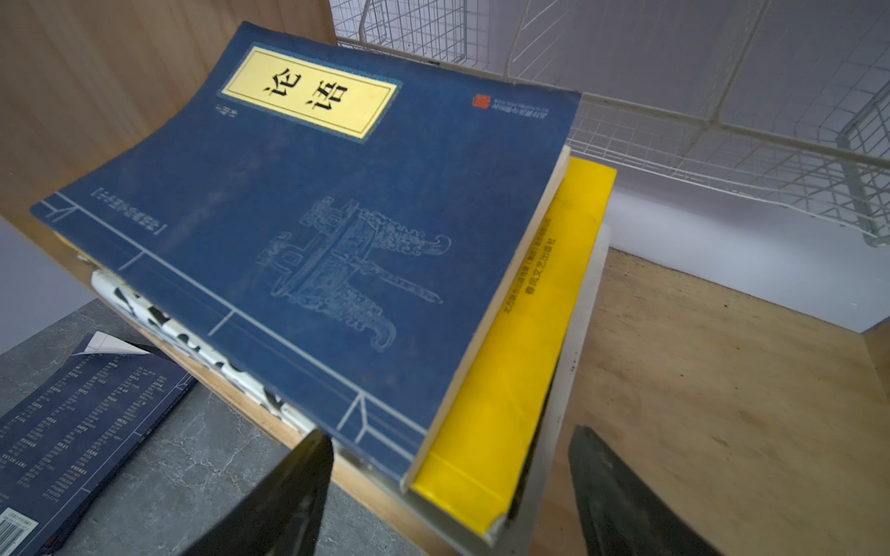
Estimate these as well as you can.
1. Am I to the right of the navy book at (x=322, y=217), meaning I should slide left? Write 1 for yes and 0 for no.
1
2. Am I to the right of the yellow label at (x=335, y=99), meaning I should slide left? Write 1 for yes and 0 for no.
1
3. Am I to the right of the yellow book at (x=496, y=408), meaning I should slide left? Write 1 for yes and 0 for no.
0
4. Along the gripper's pointing direction, would the navy book at (x=322, y=217) lie beyond a 0.04 m advance? Write 1 for yes and 0 for no.
1
5. From the fingertips, how far forward (along the gripper axis) is the yellow label at (x=335, y=99) (meters)?
0.101 m
6. In the gripper's own coordinates, how far up or down is the yellow book at (x=496, y=408) from its approach axis (meters)?
Up 0.017 m
